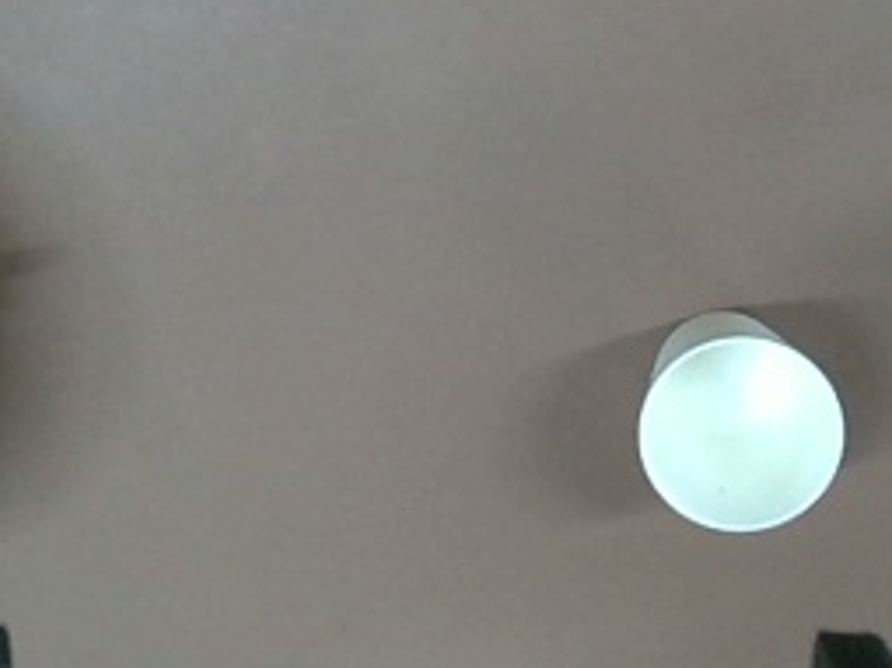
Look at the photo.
Input: Was the camera aimed too far left to have the cup centred?
Output: Yes
Input: Would the cup be right of centre in a horizontally flipped copy of this image?
Output: No
